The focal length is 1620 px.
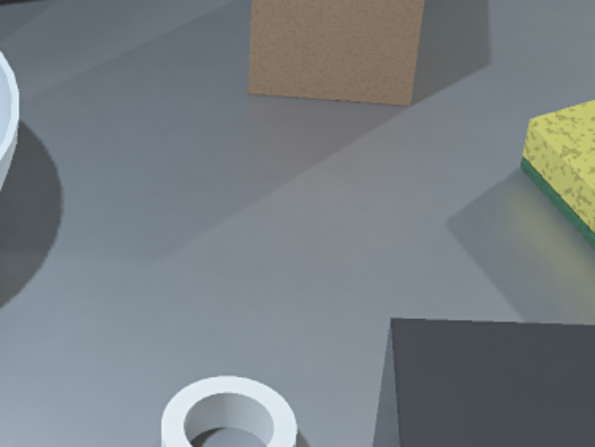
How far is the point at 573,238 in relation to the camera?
0.681 meters

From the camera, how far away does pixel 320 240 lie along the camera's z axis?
67.2 cm

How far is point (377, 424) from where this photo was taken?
0.576m

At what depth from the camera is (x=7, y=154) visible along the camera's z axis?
0.607 meters

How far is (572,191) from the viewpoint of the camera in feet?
2.228
